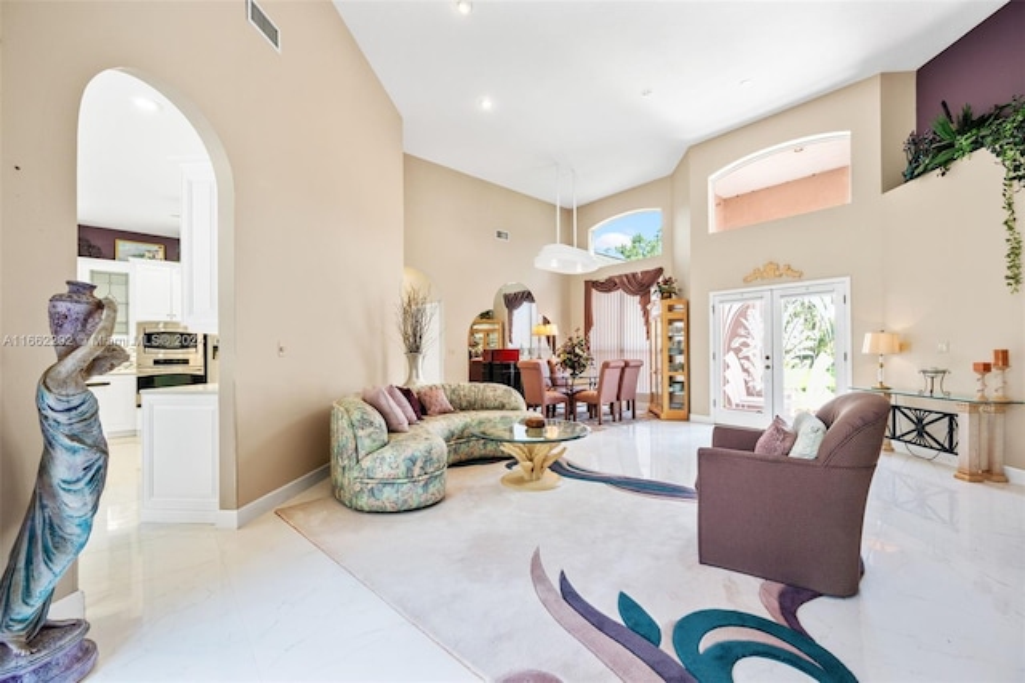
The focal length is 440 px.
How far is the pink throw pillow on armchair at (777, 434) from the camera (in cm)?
247.5
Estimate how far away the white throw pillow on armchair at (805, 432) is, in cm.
233.0
